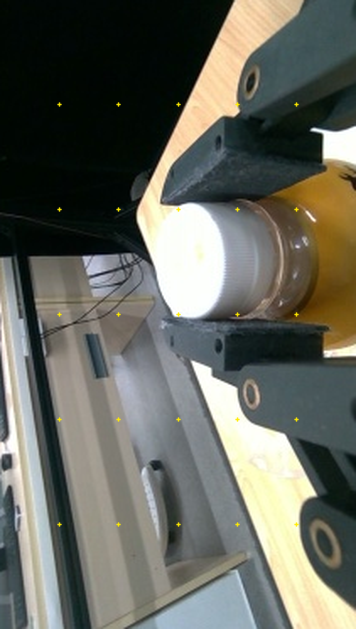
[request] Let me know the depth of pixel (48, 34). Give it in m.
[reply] About 1.09 metres.
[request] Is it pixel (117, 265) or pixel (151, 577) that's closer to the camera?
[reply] Pixel (151, 577).
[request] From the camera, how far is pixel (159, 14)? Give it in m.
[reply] About 1.15 metres.
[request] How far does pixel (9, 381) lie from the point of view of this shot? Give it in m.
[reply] About 1.38 metres.
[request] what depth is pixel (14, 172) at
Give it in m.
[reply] About 1.44 metres.
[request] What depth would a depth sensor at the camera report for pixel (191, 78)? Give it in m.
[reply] About 1.38 metres.
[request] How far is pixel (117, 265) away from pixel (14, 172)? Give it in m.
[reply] About 0.74 metres.
